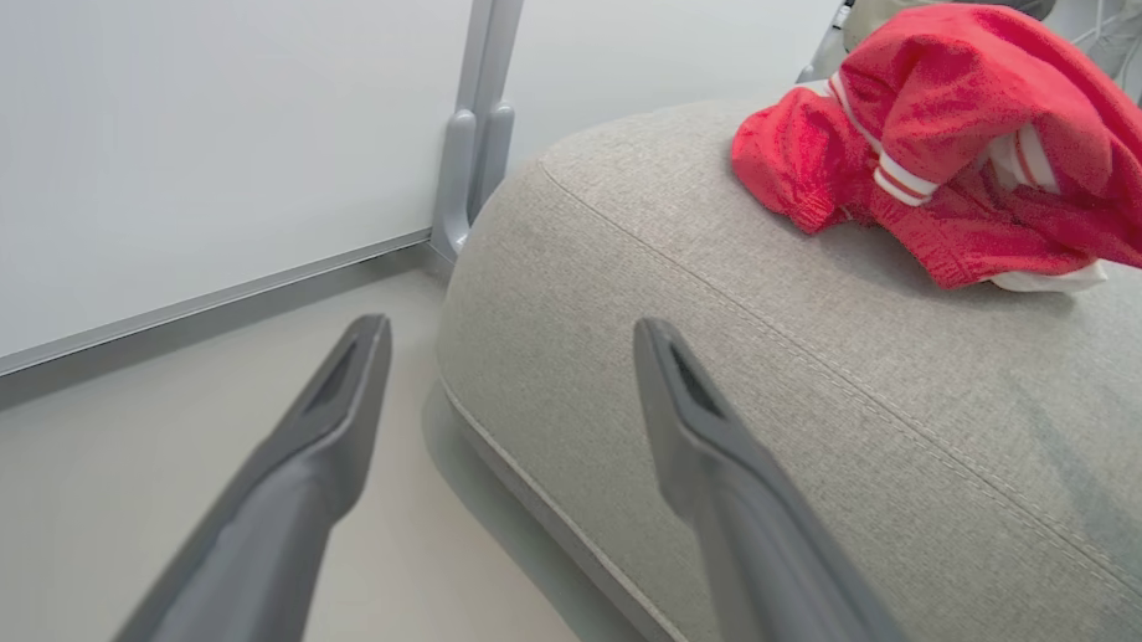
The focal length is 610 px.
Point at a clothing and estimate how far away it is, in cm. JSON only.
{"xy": [966, 140], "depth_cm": 28.4}
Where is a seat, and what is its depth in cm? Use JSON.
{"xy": [817, 435], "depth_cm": 30.8}
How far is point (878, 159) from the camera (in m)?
0.339
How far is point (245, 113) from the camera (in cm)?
51.8
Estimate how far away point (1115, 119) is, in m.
0.282
